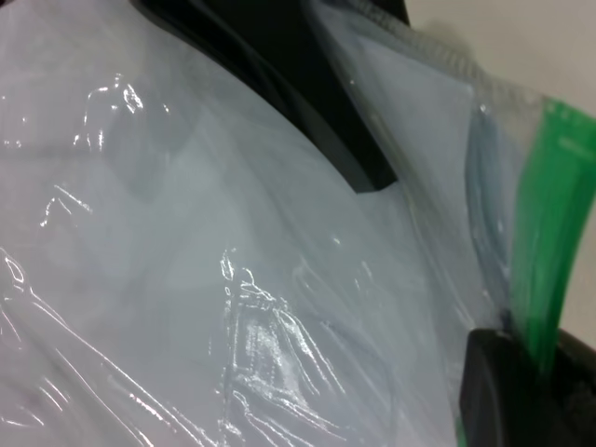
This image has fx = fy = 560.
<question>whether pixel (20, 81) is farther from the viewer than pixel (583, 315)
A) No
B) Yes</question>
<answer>B</answer>
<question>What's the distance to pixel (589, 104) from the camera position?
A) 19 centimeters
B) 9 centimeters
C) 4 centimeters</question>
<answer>A</answer>
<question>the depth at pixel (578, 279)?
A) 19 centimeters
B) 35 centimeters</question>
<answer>A</answer>
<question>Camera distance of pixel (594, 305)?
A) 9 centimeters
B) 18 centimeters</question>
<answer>B</answer>
